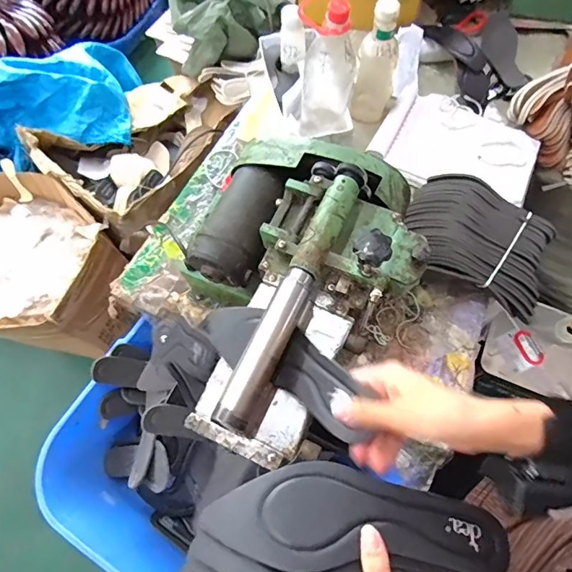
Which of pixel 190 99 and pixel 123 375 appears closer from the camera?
pixel 123 375

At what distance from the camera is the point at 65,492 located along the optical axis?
74.2 cm

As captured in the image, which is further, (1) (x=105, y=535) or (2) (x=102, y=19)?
(2) (x=102, y=19)

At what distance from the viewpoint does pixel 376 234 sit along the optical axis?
1.373 feet

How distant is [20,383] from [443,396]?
147.6 centimetres

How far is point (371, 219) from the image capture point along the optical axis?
54.7 cm

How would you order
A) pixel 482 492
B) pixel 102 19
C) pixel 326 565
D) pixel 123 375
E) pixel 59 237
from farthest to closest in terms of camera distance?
1. pixel 102 19
2. pixel 59 237
3. pixel 123 375
4. pixel 482 492
5. pixel 326 565

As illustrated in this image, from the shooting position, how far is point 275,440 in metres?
0.449

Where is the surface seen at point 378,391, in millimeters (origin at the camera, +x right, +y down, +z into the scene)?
(84, 95, 382)

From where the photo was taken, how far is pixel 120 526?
2.500 feet

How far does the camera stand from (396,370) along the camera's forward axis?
1.226ft

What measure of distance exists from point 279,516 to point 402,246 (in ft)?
1.093

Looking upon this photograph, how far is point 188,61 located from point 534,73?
3.179 ft

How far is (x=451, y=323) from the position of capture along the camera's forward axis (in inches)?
27.79

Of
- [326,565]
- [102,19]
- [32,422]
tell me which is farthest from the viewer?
[102,19]

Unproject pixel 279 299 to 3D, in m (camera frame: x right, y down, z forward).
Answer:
(-0.007, 0.015, 0.468)

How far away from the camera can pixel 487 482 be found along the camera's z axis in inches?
22.03

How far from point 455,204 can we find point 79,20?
167.7 centimetres

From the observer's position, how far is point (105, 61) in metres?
1.475

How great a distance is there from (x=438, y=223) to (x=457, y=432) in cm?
45.7

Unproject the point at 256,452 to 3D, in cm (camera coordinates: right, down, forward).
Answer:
(-3.0, 17.2, 44.1)

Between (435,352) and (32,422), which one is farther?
(32,422)

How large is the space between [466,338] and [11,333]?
3.459 feet
